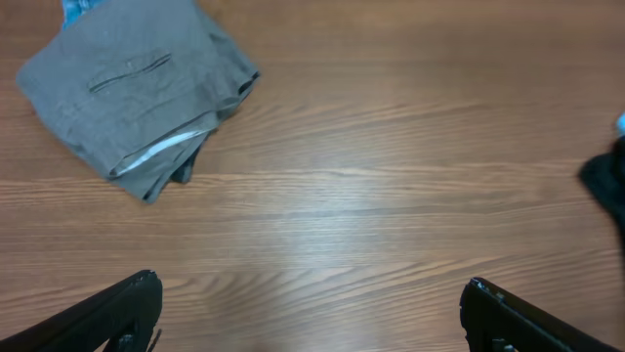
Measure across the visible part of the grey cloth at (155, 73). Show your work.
Actual size ≈ 30.0 cm
Edges: (74, 153), (210, 20)
Size in the image = √((210 - 74)² + (153 - 20)²) = 190 px
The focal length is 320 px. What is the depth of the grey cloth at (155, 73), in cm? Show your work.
Distance = focal length × actual size / size in the image = 320 × 30.0 / 190 = 50.5 cm
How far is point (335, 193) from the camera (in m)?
0.533
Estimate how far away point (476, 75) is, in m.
0.621
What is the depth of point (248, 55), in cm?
58.6
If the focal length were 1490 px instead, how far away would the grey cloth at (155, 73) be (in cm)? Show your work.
Distance = focal length × actual size / size in the image = 1490 × 30.0 / 190 = 235.3 cm
